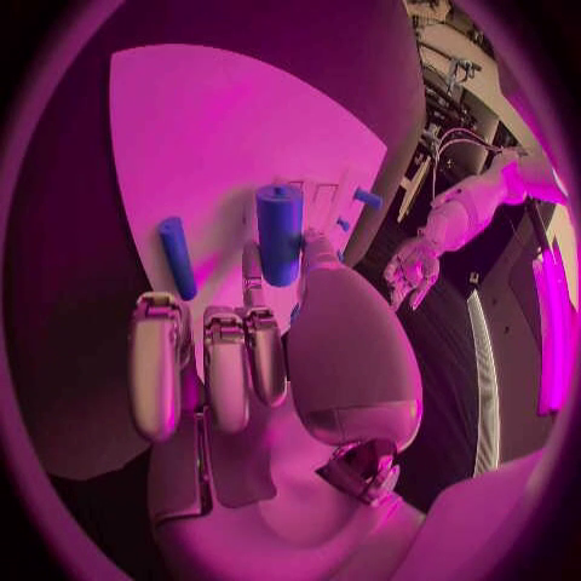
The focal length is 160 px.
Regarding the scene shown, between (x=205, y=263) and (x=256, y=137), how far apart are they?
85 mm

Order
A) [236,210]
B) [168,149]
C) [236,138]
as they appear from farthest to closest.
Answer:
[236,210] > [236,138] > [168,149]

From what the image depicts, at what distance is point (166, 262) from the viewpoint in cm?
9.4

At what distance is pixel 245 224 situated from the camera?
13.1 cm

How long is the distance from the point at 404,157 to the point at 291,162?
0.526 metres

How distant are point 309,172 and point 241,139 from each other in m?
0.083

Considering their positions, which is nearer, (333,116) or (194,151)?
(194,151)

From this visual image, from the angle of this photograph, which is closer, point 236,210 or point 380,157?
point 236,210

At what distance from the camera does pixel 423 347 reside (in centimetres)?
104.3

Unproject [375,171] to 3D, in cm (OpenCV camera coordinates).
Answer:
(17.6, -18.8, 26.3)

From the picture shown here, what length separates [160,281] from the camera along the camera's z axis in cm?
9.6

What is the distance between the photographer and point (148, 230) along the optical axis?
7.4cm

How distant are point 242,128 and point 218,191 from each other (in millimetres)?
37

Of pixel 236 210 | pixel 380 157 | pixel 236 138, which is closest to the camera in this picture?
pixel 236 138

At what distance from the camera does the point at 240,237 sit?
0.135 metres

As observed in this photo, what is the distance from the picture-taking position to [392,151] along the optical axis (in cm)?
28.1

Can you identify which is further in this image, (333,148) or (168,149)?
(333,148)

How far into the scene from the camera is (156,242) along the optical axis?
0.269 ft

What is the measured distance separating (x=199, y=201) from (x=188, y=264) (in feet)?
0.110

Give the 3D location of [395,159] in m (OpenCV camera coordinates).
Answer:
(0.286, -0.276, 0.323)

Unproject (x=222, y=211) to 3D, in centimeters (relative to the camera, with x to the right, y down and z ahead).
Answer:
(-4.7, -4.6, 10.8)

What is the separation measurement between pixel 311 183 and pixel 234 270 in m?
0.098

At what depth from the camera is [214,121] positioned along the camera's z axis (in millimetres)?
69
